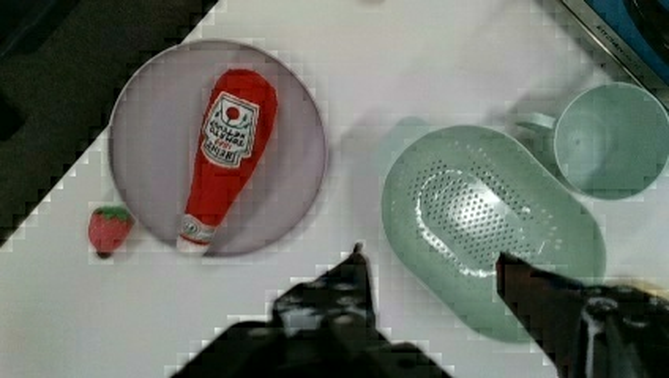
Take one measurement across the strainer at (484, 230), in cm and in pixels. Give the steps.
Actual size ≈ 17.8 cm
Edge pixels: (429, 286), (545, 170)
Size in the image = sqrt((545 - 429)^2 + (286 - 170)^2) = 164 px
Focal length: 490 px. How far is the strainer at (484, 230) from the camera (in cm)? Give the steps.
Depth = focal length * actual size / size in the image = 490 * 17.8 / 164 = 53.2 cm
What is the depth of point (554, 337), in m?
0.142
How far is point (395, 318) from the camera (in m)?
0.575
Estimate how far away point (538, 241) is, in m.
0.545
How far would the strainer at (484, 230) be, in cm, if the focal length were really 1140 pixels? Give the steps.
Depth = focal length * actual size / size in the image = 1140 * 17.8 / 164 = 123.7 cm
